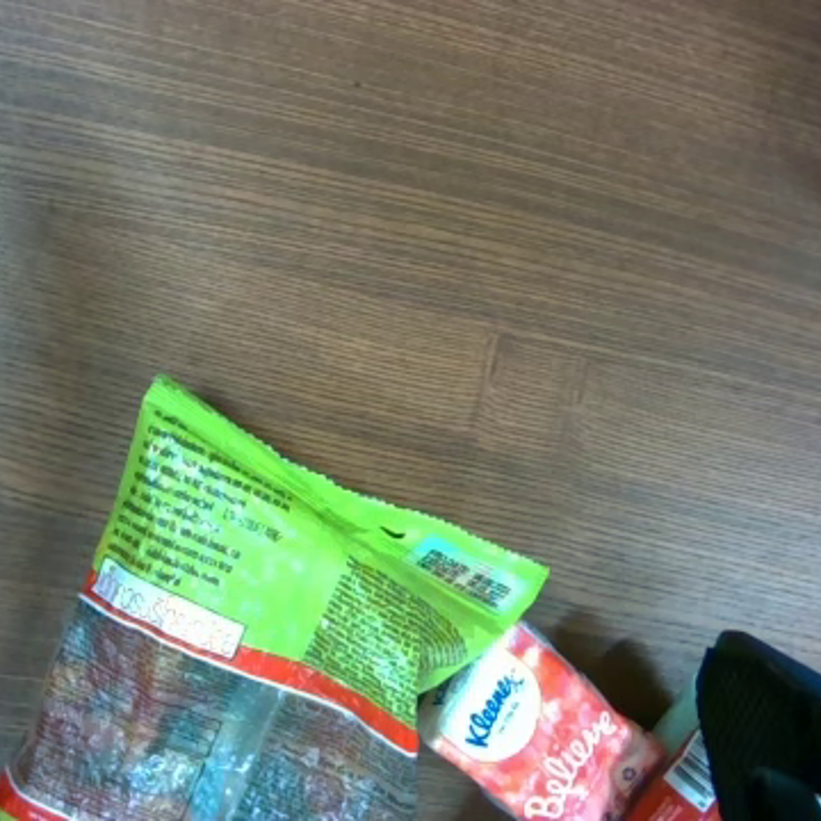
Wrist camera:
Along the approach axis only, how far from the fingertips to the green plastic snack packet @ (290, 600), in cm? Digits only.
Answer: 10.4
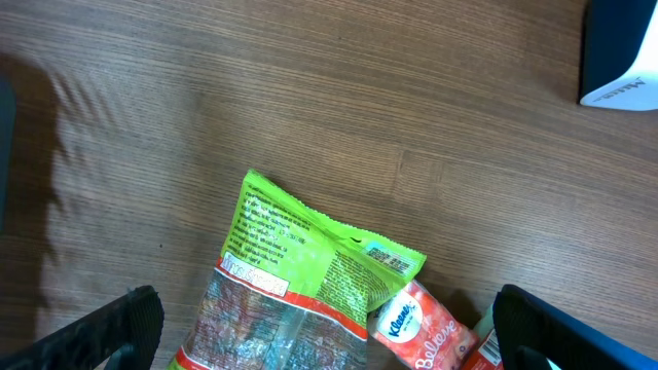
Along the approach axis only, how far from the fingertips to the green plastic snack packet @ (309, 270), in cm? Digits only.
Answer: 10.4
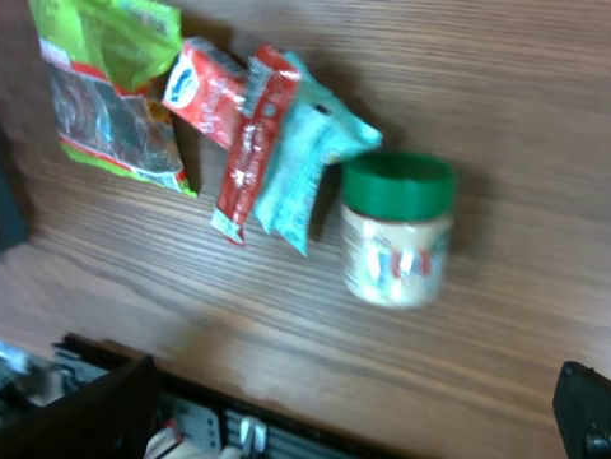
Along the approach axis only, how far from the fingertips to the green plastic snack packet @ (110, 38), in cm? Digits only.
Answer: 22.2
